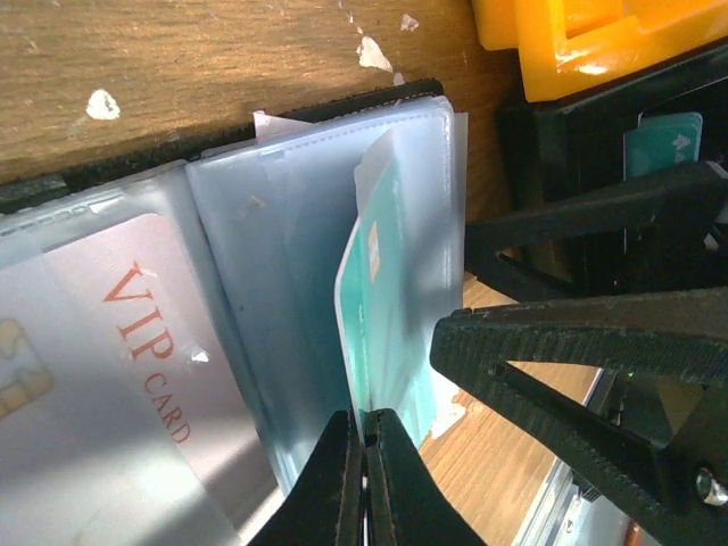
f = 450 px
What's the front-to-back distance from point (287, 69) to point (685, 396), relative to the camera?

3.2 cm

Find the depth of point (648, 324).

8.3 cm

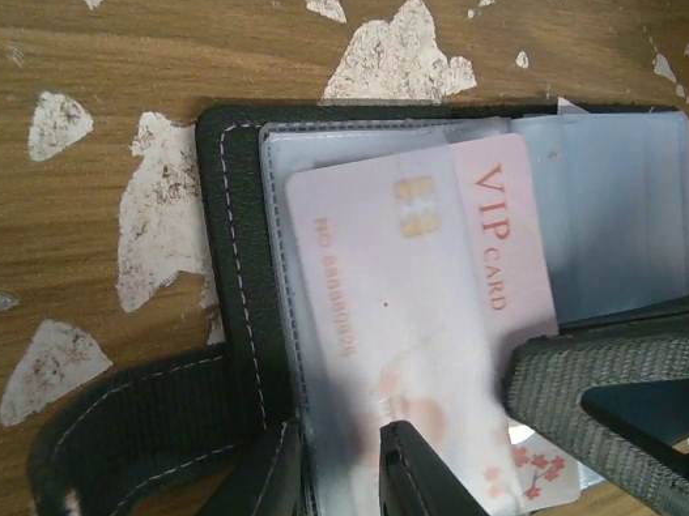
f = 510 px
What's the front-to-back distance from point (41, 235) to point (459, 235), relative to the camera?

3.1 cm

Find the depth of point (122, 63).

8.5 cm

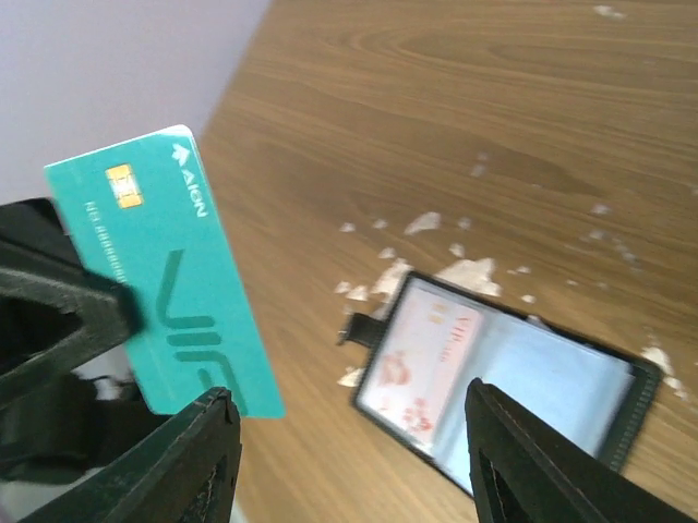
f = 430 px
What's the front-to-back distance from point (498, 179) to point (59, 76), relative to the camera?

23.0 cm

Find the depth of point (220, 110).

58.1 cm

